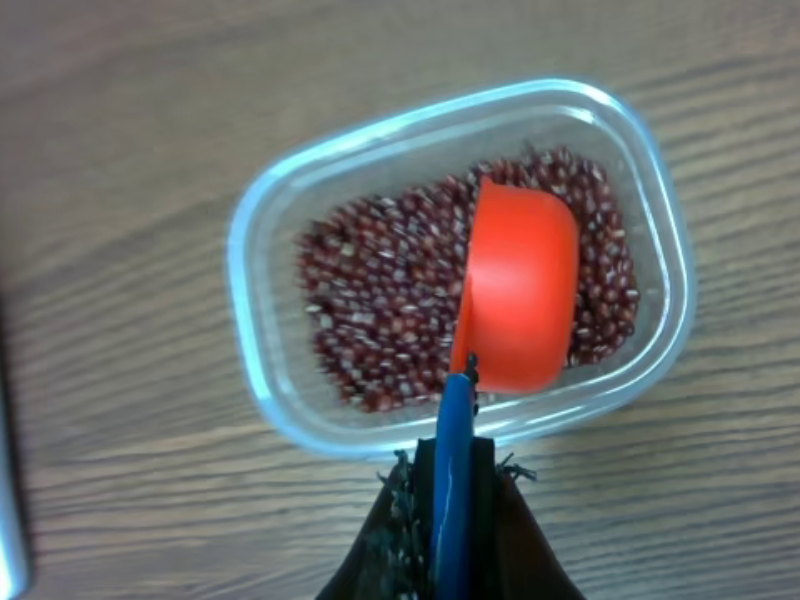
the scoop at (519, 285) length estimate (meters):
0.056
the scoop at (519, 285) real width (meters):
0.029
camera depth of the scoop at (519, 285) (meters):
0.137
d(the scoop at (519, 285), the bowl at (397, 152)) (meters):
0.092
